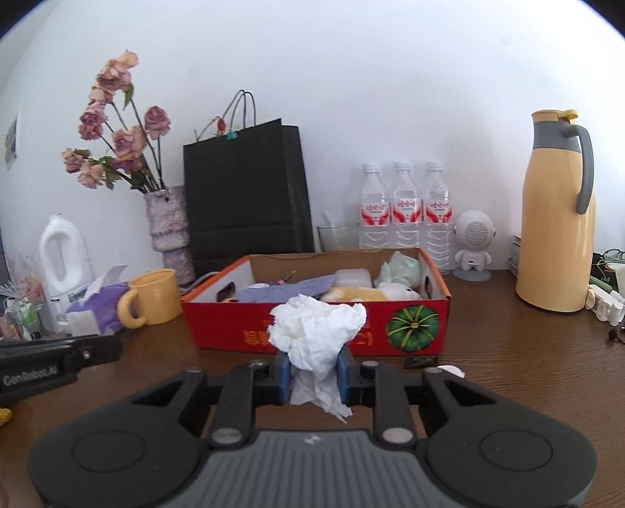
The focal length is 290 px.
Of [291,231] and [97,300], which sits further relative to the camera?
[291,231]

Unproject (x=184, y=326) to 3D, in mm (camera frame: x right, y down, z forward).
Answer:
(-219, 75, 452)

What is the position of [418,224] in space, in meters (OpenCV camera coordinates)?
(0.204, -0.112, 0.537)

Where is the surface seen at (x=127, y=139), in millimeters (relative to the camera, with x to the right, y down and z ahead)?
(-393, -300, 465)

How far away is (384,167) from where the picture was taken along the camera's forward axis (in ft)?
1.82

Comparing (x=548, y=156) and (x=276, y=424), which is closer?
(x=276, y=424)

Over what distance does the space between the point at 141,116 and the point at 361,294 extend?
2.712ft

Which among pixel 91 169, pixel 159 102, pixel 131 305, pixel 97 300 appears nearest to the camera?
pixel 97 300

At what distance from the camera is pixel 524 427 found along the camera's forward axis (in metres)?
0.05

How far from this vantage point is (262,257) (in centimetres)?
56.2

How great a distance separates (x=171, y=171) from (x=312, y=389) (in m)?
0.78

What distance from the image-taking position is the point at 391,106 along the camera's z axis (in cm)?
51.0

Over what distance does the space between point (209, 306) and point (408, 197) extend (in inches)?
16.11

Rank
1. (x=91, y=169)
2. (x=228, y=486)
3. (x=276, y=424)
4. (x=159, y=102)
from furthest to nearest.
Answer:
(x=159, y=102) → (x=91, y=169) → (x=276, y=424) → (x=228, y=486)

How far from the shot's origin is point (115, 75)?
332 mm

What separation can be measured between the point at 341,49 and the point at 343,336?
647mm

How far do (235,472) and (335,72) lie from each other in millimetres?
679

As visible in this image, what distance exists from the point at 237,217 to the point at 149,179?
0.27 m

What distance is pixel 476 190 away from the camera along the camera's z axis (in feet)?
1.71

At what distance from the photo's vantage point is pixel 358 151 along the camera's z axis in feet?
1.85

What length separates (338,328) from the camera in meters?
0.12

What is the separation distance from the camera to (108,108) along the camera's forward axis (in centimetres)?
65.1

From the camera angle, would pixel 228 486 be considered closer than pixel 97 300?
Yes
